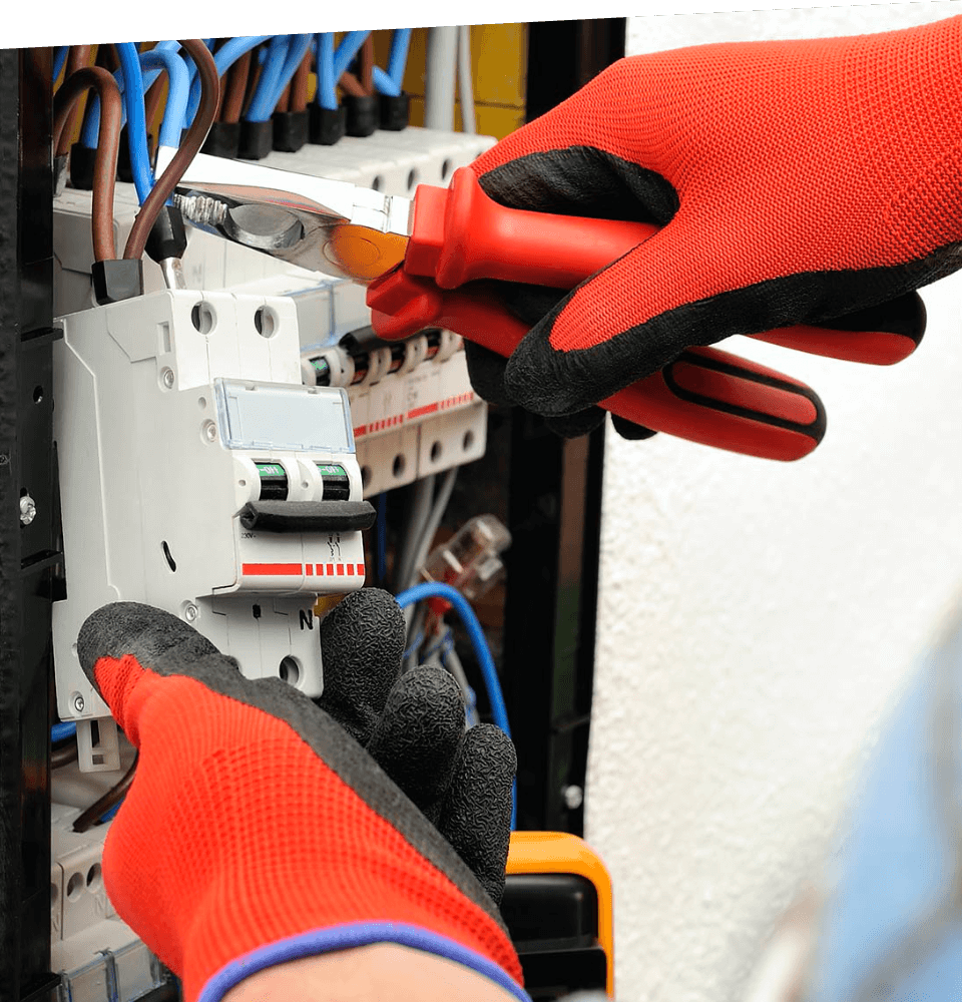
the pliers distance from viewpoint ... 16.7 inches
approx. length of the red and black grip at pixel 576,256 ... 4.4 inches
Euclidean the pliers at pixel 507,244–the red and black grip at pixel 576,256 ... 0.7 inches
